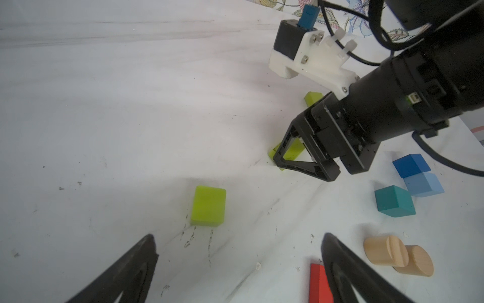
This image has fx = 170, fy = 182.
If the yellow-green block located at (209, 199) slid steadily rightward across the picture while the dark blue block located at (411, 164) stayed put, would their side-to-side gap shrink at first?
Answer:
yes
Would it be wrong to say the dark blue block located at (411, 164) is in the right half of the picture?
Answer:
no
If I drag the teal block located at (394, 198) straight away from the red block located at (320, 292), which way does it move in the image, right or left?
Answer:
right
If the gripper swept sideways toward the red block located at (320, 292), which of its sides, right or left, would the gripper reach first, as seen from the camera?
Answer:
left
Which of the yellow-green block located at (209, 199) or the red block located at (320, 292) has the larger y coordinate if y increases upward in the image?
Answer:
the yellow-green block
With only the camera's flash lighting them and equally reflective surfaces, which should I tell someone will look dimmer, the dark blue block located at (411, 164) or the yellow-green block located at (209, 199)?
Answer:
the dark blue block
